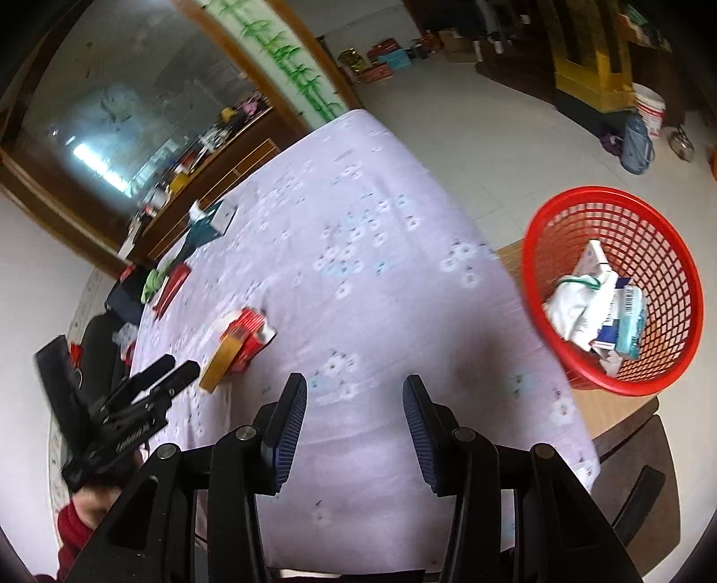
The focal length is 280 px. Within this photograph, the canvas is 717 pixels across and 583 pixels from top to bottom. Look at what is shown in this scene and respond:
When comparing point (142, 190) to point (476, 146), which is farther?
point (476, 146)

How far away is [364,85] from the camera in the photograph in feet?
9.71

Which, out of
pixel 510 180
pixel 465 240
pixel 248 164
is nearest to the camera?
pixel 465 240

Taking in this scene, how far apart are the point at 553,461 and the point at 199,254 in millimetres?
780

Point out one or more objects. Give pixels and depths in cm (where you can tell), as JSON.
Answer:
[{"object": "wrapper", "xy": [240, 341], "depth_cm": 33.8}, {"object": "red mesh basket", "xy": [605, 191]}, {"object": "teal tissue box", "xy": [209, 224], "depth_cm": 58.0}]

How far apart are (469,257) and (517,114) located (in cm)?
206.9

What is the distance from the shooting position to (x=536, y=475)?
0.184 feet

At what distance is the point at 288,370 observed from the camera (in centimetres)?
31.6

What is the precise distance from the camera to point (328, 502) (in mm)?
213

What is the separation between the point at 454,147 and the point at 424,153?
0.694 feet

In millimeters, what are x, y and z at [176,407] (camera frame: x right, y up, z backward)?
(-327, -182, -410)

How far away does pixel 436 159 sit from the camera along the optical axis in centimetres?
151.0

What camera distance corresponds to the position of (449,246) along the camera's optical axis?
10.73 inches

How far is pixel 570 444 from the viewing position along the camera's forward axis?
5.46 inches

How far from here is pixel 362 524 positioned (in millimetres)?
187

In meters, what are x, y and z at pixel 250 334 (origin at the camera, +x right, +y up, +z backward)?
(-0.138, -0.033, -0.351)

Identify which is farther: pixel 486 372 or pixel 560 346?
pixel 486 372

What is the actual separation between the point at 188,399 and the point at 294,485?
0.909 ft
